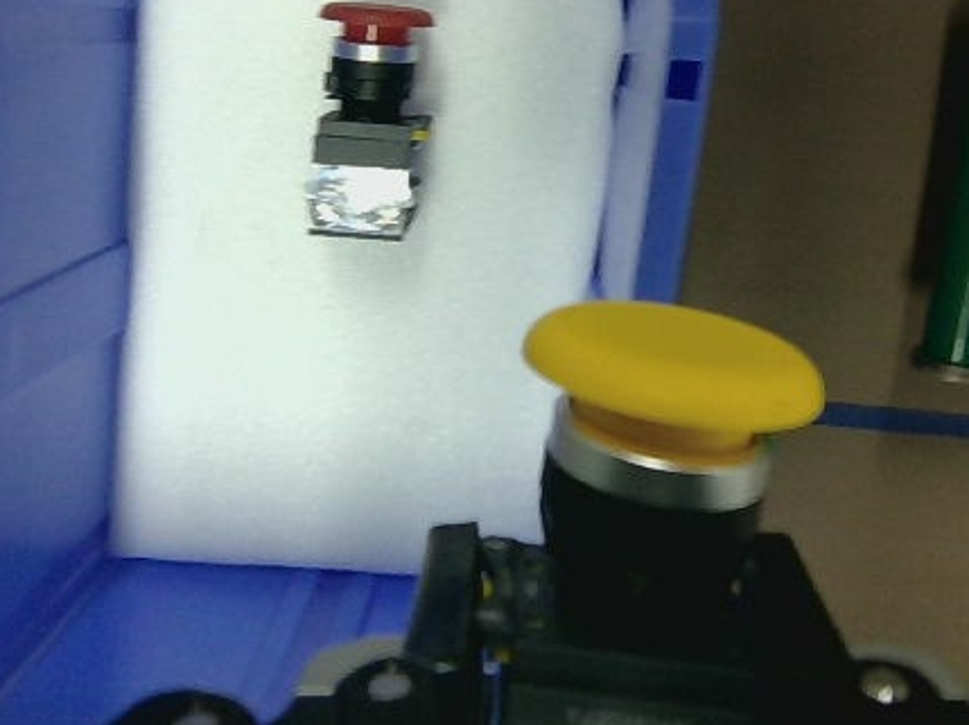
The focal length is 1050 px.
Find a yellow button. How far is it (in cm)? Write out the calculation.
Position in the image: (676, 367)
Edges: (528, 338), (823, 392)
Size in the image = √((823 − 528)² + (392 − 338)²) = 300 px
Physical size ≈ 4.3 cm
Depth = focal length × physical size ÷ size in the image = 1050 × 4.3 ÷ 300 = 15.1 cm
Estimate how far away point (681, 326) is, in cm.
15.8
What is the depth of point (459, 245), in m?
0.388
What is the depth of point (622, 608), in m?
0.141
